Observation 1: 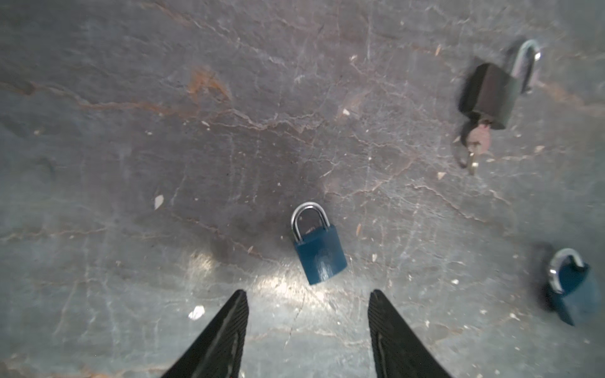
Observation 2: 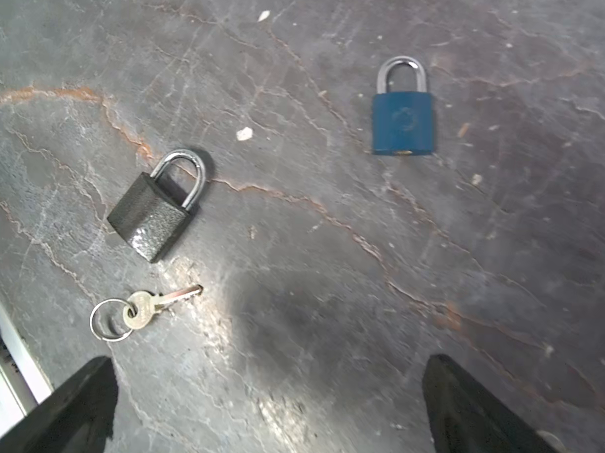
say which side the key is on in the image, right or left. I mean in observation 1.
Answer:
right
